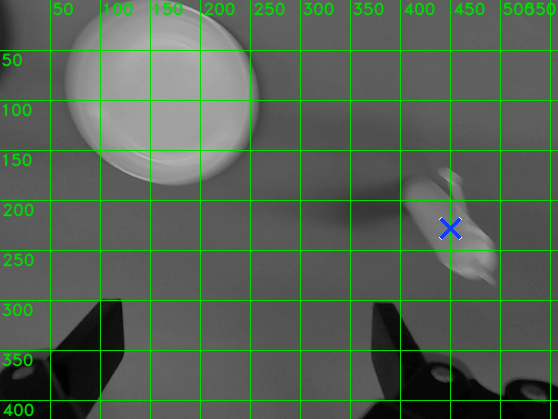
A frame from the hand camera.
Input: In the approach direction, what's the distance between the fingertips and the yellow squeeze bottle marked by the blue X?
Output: roughly 23.7 cm
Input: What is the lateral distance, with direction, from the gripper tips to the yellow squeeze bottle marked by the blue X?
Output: right by 17.7 cm
